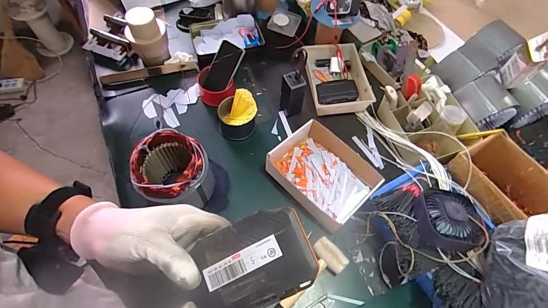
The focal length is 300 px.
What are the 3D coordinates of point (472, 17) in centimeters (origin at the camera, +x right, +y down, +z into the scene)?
(77.8, -53.3, 117.8)

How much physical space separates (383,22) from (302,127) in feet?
1.738

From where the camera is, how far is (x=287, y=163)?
816 mm

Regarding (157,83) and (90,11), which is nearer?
(157,83)

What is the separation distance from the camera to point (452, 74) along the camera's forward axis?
0.861 m

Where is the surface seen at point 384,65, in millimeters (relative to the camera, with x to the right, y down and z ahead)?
(363, -292, 989)

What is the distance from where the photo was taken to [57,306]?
30.5 centimetres

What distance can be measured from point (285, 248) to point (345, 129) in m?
0.686

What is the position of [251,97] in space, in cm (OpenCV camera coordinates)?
(-6.1, -15.2, 80.8)

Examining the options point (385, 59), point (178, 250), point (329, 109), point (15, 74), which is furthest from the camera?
point (15, 74)

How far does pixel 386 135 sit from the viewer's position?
83.7 centimetres

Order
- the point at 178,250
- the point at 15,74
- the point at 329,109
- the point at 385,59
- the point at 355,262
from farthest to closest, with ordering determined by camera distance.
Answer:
the point at 15,74, the point at 385,59, the point at 329,109, the point at 355,262, the point at 178,250

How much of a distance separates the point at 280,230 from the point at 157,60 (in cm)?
85.6

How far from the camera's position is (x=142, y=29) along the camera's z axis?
0.858 meters

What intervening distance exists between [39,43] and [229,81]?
1950 mm

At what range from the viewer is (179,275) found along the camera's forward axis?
0.883 ft

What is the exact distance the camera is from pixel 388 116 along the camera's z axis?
0.865m

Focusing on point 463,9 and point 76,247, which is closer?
point 76,247

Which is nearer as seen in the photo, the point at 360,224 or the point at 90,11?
the point at 360,224

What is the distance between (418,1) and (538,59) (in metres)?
0.572

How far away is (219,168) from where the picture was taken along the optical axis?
801 millimetres

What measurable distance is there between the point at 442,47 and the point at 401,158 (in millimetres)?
542

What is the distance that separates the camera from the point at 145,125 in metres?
0.872
